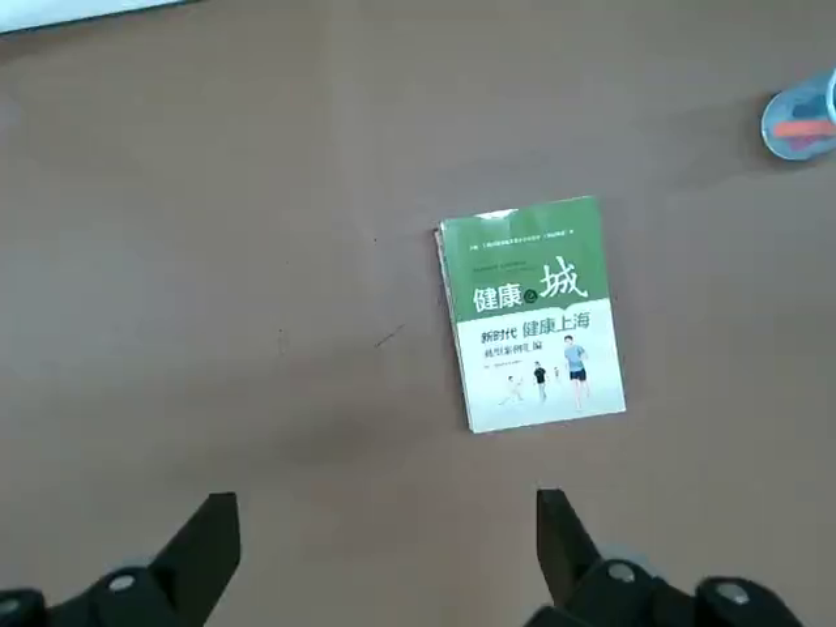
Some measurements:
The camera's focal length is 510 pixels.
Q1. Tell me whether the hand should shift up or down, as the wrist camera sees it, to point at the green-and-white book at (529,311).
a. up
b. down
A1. a.

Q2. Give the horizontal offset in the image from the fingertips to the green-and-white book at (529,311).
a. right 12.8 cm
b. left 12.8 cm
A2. a.

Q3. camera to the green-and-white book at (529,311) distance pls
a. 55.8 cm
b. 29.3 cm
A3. a.

